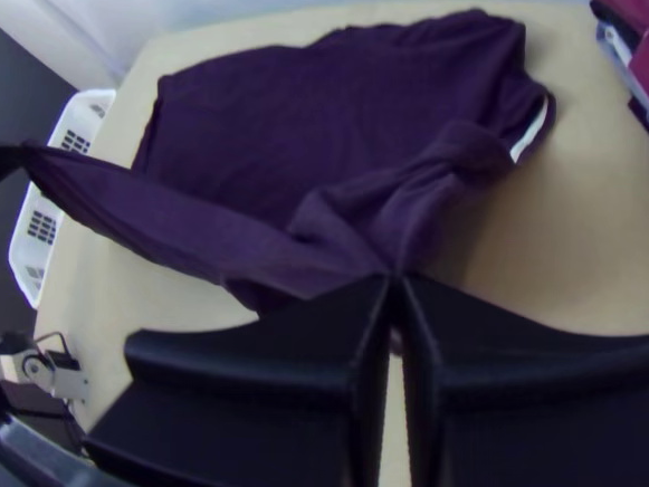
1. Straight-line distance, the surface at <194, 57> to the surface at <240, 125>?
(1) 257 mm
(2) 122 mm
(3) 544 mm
(1) 257 mm
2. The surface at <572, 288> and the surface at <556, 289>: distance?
13 mm
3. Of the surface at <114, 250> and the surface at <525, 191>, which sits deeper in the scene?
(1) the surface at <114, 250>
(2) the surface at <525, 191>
(1) the surface at <114, 250>
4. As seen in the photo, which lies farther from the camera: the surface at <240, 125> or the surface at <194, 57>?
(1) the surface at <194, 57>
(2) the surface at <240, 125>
(1) the surface at <194, 57>
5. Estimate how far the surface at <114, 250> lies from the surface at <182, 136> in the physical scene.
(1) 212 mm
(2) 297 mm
(1) 212 mm
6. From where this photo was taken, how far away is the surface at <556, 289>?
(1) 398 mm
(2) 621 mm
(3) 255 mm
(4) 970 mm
(3) 255 mm
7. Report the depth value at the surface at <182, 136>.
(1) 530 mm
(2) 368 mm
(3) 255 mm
(1) 530 mm
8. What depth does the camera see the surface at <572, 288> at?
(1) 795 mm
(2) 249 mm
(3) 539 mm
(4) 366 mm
(2) 249 mm
